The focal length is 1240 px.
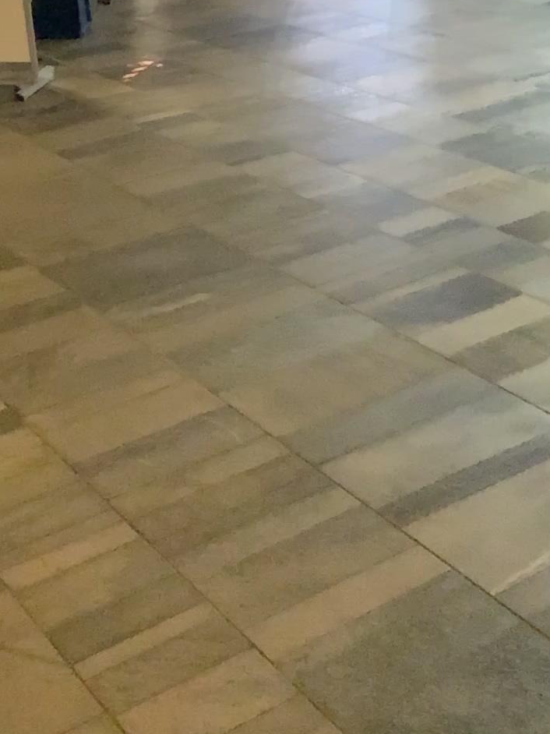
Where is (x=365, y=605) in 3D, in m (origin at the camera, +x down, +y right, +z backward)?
(0.46, 0.18, -2.50)

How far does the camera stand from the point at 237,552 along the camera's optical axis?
2668 mm

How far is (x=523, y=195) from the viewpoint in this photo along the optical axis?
4.43 m

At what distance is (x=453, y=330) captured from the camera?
3517 mm

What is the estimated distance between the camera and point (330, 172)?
15.6ft

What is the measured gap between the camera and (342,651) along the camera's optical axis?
238 cm

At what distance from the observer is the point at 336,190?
459cm

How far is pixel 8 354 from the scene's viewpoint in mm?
3503

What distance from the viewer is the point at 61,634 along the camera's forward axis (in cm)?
245

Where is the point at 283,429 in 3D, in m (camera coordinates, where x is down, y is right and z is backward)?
(0.15, 0.02, -3.09)

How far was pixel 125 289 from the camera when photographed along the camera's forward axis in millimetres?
3863

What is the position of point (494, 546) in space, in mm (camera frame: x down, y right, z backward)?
(370, 456, -2646)
